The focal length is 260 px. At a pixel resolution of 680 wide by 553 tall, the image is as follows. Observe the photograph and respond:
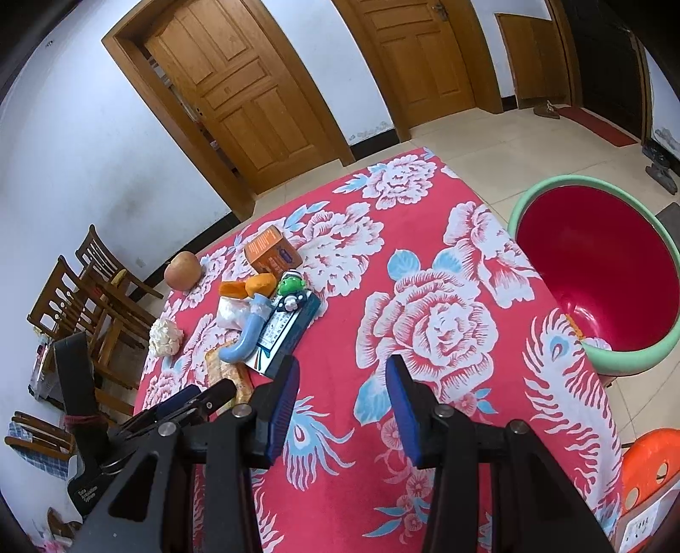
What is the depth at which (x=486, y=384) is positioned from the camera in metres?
0.147

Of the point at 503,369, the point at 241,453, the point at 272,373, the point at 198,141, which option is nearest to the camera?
the point at 241,453

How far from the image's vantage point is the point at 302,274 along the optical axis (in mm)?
291

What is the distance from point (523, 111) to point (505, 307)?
229.5 centimetres

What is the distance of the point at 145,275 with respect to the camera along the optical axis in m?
2.016

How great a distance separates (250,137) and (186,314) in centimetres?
184.1

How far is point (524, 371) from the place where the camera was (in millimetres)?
139

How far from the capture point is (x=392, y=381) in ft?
0.356

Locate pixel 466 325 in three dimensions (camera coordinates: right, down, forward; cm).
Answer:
(9.3, 2.2, 17.8)

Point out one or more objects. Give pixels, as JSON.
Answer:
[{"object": "orange stool", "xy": [650, 463]}, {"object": "red basin", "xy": [595, 272]}]

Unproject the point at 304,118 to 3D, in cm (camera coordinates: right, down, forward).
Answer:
(-26.5, -127.2, 154.9)

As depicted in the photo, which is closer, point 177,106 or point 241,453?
point 241,453

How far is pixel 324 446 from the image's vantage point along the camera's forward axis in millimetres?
170

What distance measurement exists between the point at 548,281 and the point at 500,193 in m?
0.859

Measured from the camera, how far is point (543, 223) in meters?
0.252

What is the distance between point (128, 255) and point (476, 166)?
9.138 feet

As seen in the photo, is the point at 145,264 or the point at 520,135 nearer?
the point at 520,135

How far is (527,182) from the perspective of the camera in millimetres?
924
